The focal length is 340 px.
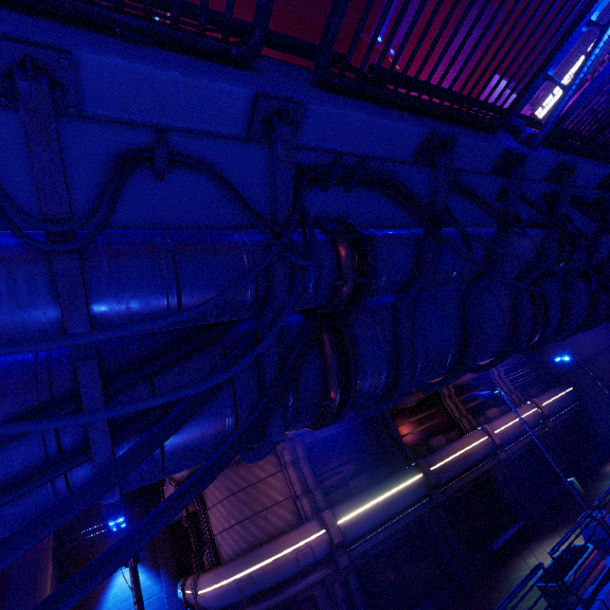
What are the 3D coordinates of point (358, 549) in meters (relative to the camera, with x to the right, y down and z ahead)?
(1.93, 8.80, 11.88)

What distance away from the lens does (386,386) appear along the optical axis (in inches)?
181

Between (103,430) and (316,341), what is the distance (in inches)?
87.9

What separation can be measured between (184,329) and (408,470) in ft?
45.8

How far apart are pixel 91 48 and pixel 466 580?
1798 cm

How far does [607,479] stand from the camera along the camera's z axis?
55.0 feet

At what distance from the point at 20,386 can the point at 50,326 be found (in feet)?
2.48

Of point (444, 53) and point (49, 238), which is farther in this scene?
point (444, 53)

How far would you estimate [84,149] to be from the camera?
2.45 meters

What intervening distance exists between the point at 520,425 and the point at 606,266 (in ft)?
45.1

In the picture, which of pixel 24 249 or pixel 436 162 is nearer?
pixel 24 249

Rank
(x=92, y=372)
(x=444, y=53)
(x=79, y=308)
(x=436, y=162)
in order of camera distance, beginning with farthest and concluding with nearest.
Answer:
(x=436, y=162) → (x=444, y=53) → (x=92, y=372) → (x=79, y=308)

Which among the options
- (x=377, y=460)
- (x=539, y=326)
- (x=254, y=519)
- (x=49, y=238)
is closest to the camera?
(x=49, y=238)

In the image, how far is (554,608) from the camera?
8.73m

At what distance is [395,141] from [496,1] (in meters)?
44.2

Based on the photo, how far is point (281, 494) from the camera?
42.3 feet

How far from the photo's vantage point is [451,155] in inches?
143

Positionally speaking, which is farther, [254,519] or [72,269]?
[254,519]

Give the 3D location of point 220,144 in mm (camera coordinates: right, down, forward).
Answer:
(-685, -1304, 2821)

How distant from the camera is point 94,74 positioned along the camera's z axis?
2084 millimetres

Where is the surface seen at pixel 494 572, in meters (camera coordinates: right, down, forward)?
(7.55, 10.69, 13.07)

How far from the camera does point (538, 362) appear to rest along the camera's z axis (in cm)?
2363

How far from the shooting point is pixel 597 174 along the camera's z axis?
596 cm
